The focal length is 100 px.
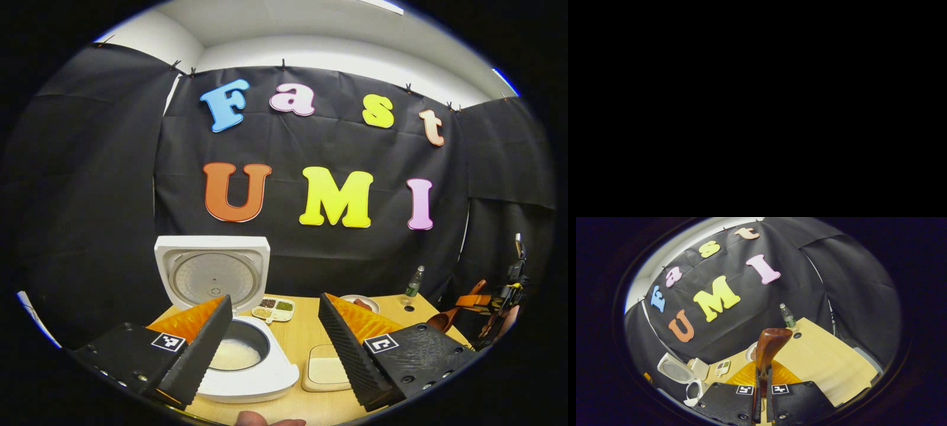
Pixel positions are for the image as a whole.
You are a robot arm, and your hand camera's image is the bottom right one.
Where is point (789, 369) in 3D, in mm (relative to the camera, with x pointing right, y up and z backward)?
(124, -236, -364)

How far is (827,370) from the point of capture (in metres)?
0.247

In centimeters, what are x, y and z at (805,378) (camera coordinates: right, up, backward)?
(16.8, -24.7, -27.7)

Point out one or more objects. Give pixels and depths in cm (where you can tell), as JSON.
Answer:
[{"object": "cooker", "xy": [676, 371]}, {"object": "spoon", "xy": [770, 347], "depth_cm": 9.0}, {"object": "cream box", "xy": [700, 368], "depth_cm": 59.1}, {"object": "wooden table", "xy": [822, 355], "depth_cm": 32.4}]

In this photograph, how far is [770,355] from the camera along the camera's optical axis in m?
0.096

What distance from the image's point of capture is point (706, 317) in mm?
705

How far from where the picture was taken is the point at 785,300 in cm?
72.6

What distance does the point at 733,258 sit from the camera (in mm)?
592

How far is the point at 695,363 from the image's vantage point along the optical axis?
1.902 ft

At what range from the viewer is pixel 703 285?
0.626 m

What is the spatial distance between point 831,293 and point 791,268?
45.1 cm

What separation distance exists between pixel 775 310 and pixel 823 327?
1.947 feet

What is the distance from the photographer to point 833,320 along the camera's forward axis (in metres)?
0.869

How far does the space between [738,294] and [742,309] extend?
13.6cm

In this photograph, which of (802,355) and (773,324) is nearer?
(802,355)

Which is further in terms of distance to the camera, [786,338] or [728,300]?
[728,300]

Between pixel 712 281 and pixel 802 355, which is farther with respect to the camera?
pixel 712 281

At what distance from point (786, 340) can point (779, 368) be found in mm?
52
